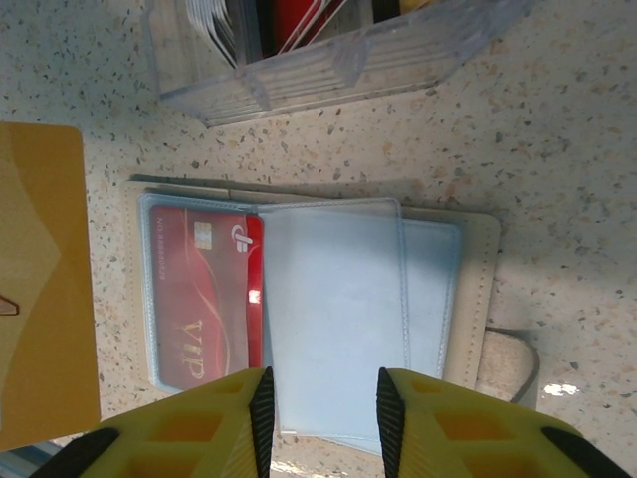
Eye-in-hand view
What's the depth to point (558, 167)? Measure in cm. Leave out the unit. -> 12.0
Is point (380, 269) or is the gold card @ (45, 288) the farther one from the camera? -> point (380, 269)
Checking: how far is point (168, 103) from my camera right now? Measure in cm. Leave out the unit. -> 16.1
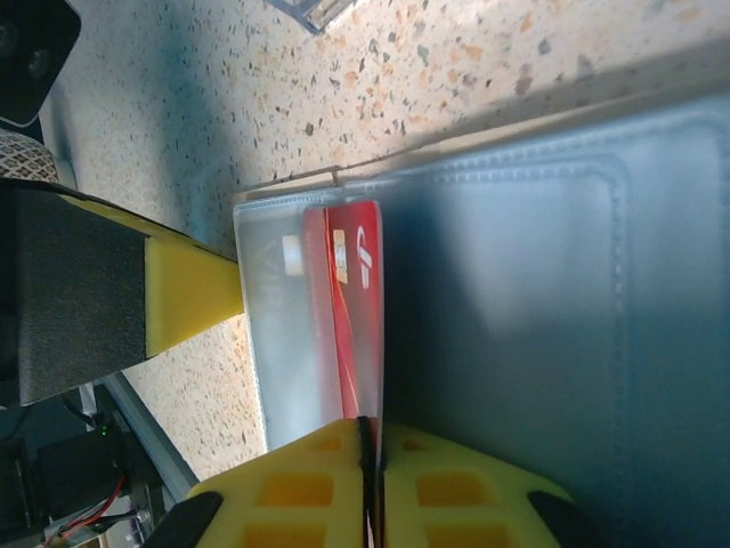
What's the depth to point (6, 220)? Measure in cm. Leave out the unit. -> 11.5
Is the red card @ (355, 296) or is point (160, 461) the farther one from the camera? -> point (160, 461)
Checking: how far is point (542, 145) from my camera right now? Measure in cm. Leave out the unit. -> 7.2
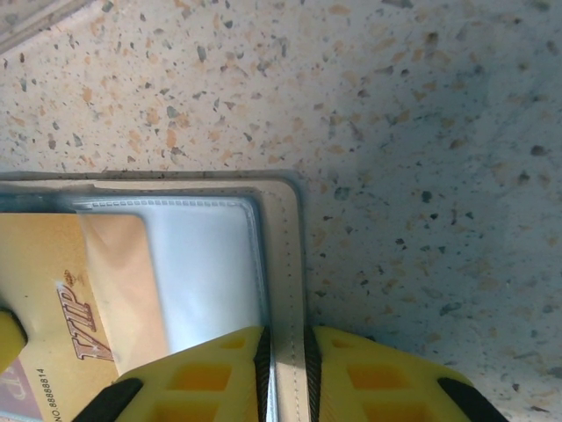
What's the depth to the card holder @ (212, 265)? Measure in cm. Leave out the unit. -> 9.1
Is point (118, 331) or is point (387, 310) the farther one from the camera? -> point (118, 331)
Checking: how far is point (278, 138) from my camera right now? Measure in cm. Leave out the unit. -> 7.8
